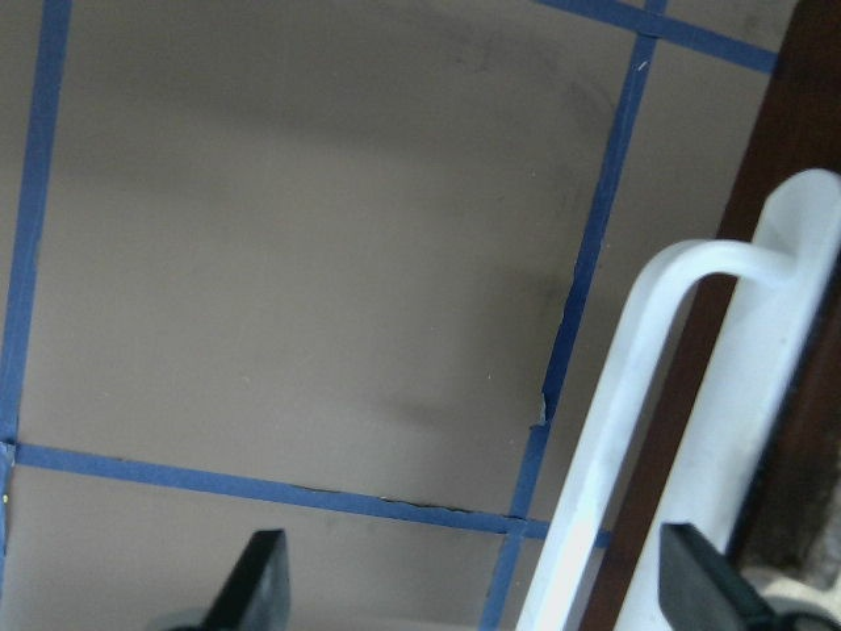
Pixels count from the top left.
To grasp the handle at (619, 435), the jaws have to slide right.
